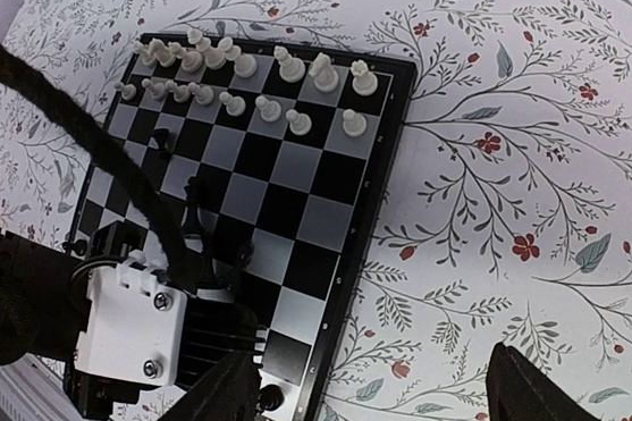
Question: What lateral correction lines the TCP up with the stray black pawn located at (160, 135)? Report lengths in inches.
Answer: 6.5 in left

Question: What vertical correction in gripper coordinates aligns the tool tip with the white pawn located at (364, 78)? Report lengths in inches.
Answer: 1.4 in up

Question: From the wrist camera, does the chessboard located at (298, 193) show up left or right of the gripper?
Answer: left

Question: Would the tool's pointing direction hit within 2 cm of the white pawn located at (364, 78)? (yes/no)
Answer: no

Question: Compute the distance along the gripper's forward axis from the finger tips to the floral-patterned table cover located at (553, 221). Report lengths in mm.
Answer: 139 mm

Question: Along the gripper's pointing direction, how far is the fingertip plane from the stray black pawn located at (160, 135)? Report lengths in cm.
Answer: 20.6 cm

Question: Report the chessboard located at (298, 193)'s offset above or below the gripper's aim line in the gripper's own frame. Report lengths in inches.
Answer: 1.4 in down

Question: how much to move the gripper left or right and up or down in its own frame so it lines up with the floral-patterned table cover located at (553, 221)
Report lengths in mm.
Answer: 126 mm right, 44 mm down

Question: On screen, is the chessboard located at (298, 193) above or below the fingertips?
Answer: above

